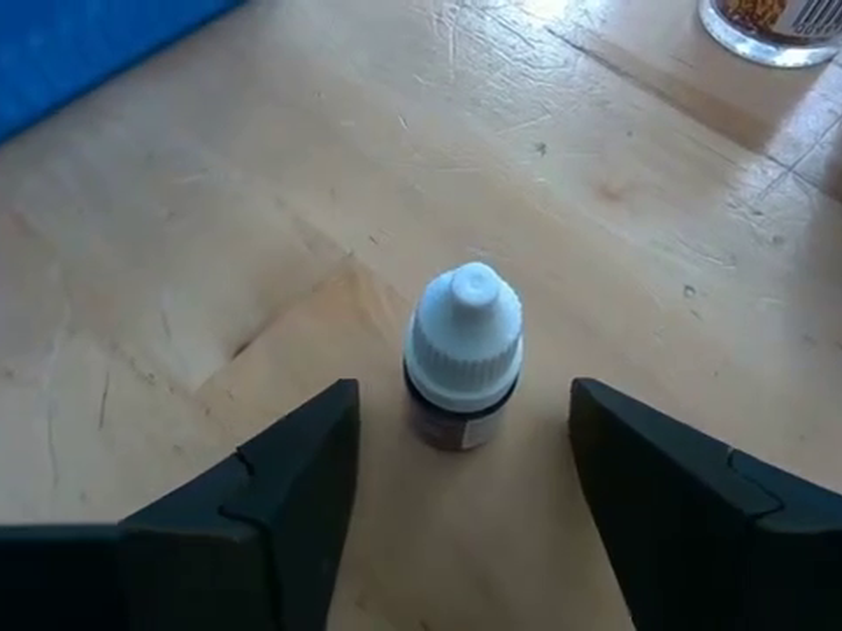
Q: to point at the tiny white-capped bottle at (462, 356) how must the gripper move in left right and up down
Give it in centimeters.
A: left by 0.5 centimeters, up by 2.3 centimeters
